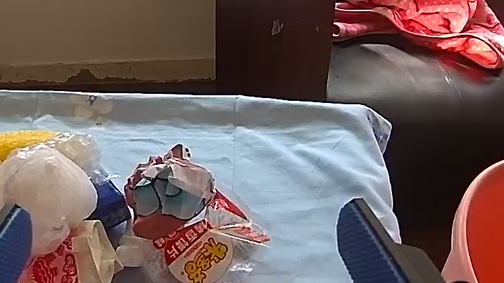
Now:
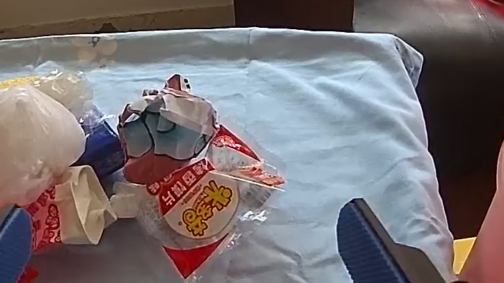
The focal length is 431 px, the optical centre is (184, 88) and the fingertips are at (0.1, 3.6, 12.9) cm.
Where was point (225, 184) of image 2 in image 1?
[222, 241]
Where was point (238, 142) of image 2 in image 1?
[229, 204]
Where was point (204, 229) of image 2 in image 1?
[203, 278]
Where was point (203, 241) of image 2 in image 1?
out of view
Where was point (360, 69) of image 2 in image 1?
[335, 137]
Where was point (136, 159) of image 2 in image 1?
[144, 217]
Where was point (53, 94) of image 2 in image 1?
[68, 155]
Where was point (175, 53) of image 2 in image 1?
[167, 116]
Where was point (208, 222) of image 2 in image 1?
[207, 272]
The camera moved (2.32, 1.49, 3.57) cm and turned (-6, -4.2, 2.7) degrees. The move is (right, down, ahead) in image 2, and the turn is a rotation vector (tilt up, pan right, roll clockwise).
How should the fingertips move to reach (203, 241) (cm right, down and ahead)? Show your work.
Same point in image 1: out of view, so can't triangulate
Estimated depth ≈ 20.1 cm
Right of the camera ≈ 0.9 cm
Down from the camera ≈ 7.5 cm
Offset = (right, down, depth) − fingertips = (0.9, 7.5, 20.1) − (0.1, 3.6, 12.9) = (0.8, 3.9, 7.2) cm
Between the fingers? no
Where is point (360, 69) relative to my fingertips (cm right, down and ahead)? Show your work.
Same point in image 1: (335, 137)
Lens distortion: too large to triangulate
Estimated depth ≈ 32.9 cm
Right of the camera ≈ 14.3 cm
Down from the camera ≈ -1.5 cm
Offset = (right, down, depth) − fingertips = (14.3, -1.5, 32.9) − (0.1, 3.6, 12.9) = (14.2, -5.1, 20.0) cm
Between the fingers? no
